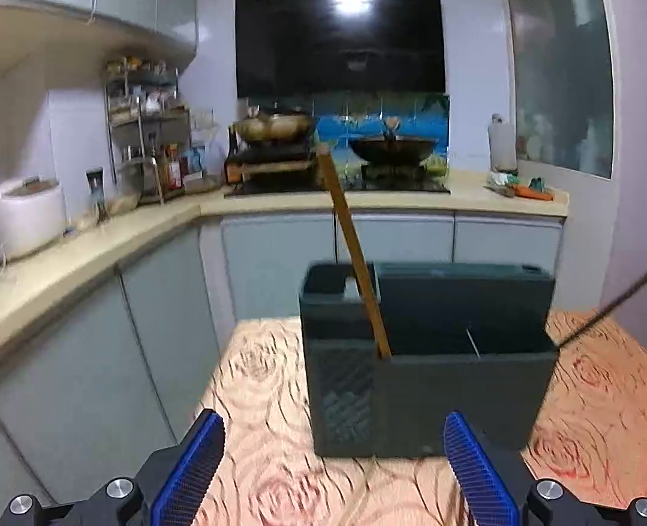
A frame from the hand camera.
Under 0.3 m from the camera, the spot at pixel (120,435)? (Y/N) N.
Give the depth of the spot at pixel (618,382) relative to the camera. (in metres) 0.356 m.
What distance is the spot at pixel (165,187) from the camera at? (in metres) 1.295 m.
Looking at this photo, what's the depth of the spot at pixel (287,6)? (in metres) 1.284 m.
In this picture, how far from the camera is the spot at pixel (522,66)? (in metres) 1.254 m.
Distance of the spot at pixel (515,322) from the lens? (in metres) 0.286 m.
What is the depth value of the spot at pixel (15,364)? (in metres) 0.419 m.
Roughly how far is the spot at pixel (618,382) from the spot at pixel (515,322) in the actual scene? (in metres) 0.256 m.
